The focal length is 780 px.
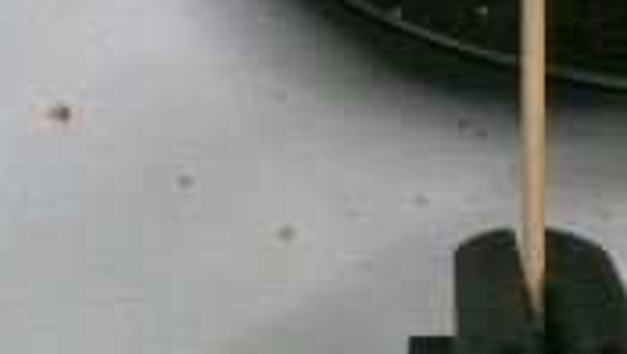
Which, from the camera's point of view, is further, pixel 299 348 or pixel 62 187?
pixel 62 187

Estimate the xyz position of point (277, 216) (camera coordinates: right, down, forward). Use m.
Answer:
(-0.006, 0.008, 0.154)

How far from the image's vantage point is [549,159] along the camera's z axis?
159 millimetres

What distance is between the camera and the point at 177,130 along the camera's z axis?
169 millimetres

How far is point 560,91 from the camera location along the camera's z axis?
0.558 feet

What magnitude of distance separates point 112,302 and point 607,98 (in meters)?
0.111

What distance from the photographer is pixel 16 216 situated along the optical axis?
0.520 ft

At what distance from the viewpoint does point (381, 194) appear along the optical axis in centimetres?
15.6

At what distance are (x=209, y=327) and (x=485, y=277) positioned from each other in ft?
0.215

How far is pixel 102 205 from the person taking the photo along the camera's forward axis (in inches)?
6.25

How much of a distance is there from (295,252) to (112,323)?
0.113 ft

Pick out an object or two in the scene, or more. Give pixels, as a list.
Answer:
- thin skewer [535, 91]

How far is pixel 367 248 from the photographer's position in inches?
5.85

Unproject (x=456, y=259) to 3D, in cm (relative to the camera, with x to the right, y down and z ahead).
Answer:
(1.8, 1.0, 9.4)

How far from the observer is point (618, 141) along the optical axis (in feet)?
0.528

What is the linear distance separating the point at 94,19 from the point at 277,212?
0.069 m

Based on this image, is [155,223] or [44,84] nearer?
[155,223]

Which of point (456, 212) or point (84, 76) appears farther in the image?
point (84, 76)
